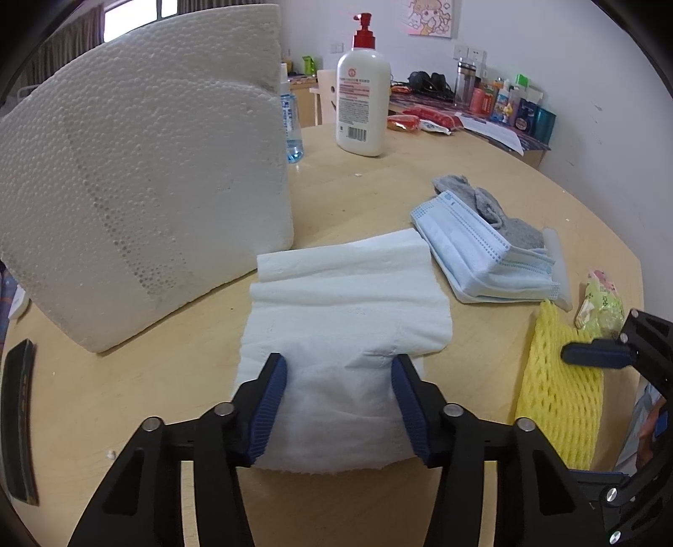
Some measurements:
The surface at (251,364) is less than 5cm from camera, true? no
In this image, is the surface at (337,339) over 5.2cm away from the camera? yes
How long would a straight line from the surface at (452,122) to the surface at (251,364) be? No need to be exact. About 58cm.
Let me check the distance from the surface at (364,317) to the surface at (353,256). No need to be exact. I get 4cm.
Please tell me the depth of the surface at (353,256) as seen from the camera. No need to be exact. Around 16cm.
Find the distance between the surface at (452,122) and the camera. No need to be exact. Approximately 42cm.
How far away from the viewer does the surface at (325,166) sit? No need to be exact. It's 28cm away.
